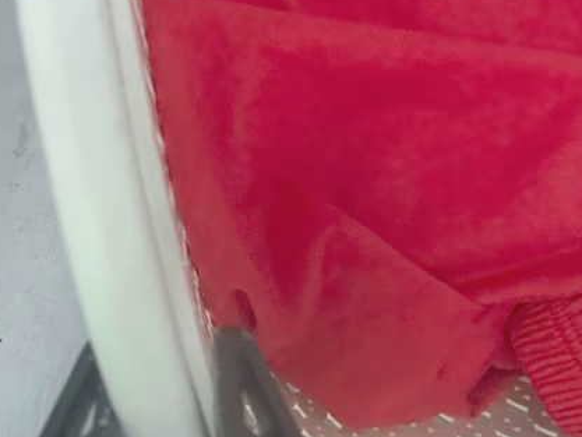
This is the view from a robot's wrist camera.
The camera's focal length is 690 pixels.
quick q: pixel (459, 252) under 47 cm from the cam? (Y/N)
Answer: Y
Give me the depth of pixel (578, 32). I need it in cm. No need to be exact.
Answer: 22
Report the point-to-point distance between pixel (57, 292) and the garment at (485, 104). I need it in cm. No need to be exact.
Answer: 18
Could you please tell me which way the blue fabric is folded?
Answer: The fabric is actually red, not blue, and it has a few loose folds.
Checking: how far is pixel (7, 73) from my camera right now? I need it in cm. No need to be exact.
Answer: 27
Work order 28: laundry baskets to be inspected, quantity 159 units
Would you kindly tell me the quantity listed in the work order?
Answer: 159 units
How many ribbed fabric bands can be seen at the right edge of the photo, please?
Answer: There is one ribbed band visible.
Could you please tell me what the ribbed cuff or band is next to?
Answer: Smooth, plush fabric
